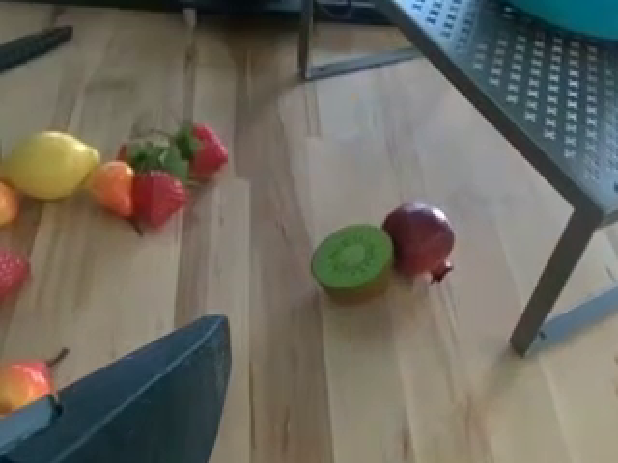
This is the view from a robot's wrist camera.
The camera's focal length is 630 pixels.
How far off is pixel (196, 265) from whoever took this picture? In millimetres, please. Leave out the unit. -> 409
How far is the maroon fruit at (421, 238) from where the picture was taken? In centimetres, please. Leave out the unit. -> 38.8
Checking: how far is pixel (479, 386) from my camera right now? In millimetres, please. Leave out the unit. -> 362
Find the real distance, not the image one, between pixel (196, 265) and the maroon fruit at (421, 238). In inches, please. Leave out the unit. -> 5.7
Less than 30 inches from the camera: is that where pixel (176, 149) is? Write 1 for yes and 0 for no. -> 1
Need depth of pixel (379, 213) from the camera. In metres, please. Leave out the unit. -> 0.449
